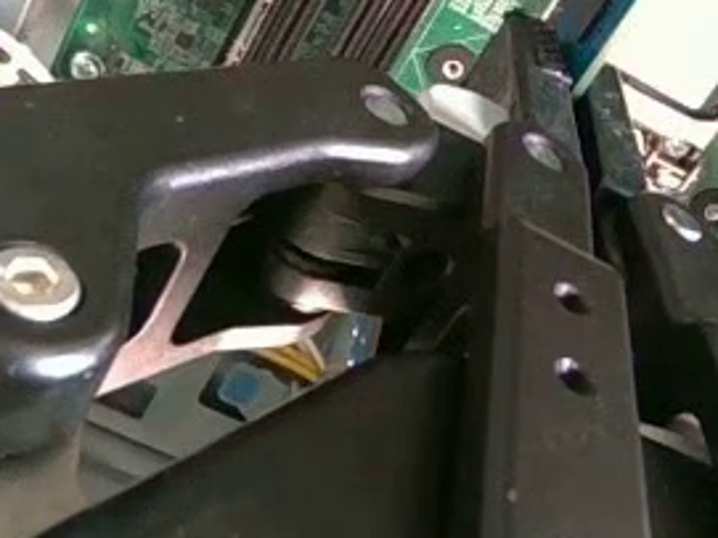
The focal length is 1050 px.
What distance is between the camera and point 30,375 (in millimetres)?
72

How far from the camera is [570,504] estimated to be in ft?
0.243

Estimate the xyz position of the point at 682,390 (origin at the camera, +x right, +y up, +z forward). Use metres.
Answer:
(0.032, -0.012, 0.101)

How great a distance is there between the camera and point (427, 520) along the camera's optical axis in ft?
0.256

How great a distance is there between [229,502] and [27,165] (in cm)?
3.2

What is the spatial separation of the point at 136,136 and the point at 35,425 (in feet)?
0.097

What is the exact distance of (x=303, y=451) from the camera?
3.11 inches

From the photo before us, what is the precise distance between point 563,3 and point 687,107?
7.8 centimetres

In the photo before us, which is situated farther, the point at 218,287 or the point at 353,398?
the point at 218,287

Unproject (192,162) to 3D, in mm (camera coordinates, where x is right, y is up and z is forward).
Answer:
(-15, 10, 95)

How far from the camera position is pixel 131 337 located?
0.323ft

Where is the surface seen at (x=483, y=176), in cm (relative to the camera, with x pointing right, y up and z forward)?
(1.5, 1.1, 12.3)

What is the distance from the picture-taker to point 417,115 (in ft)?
0.392

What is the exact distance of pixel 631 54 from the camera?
226 millimetres

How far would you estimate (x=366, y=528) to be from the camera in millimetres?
75

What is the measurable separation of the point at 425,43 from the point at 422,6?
12 mm

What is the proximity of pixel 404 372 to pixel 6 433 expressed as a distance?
0.032m

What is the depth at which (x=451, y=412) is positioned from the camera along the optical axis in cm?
8.8

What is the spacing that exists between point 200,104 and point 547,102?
0.059 m

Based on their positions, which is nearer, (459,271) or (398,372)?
(398,372)

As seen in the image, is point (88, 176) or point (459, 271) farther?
point (459, 271)
